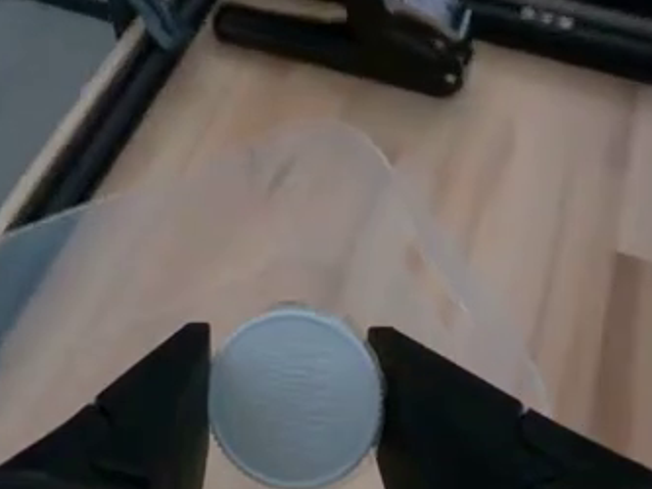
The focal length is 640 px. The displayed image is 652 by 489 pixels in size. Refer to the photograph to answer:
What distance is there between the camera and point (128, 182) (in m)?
0.328

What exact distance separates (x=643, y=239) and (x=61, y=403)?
288mm

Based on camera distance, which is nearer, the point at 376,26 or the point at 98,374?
the point at 98,374

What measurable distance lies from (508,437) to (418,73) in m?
0.322

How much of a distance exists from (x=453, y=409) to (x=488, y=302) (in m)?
0.239

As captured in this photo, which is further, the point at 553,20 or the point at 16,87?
the point at 16,87

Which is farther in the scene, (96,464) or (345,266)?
(345,266)

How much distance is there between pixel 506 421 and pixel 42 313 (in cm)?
26.0

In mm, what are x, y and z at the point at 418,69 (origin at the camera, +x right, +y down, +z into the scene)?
(50, -98, 367)

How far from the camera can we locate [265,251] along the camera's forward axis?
1.026ft

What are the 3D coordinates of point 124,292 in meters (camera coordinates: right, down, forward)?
(-0.097, 0.023, 0.294)

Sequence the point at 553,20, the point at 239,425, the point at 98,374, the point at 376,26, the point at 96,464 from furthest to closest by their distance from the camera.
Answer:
the point at 553,20, the point at 376,26, the point at 98,374, the point at 239,425, the point at 96,464

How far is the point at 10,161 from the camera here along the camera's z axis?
1.160 m

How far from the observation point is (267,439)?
97 mm

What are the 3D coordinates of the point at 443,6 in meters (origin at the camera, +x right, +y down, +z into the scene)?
(0.063, -0.130, 0.359)

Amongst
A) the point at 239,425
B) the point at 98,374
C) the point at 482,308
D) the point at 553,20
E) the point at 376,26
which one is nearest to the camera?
the point at 239,425

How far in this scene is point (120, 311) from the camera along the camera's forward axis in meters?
0.288

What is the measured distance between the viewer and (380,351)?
0.322 feet

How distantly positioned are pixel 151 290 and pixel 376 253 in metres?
0.111

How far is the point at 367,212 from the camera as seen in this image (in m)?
0.330

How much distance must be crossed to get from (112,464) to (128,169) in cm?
29.4

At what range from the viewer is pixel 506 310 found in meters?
0.307

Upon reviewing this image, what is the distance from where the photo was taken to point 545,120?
0.374m
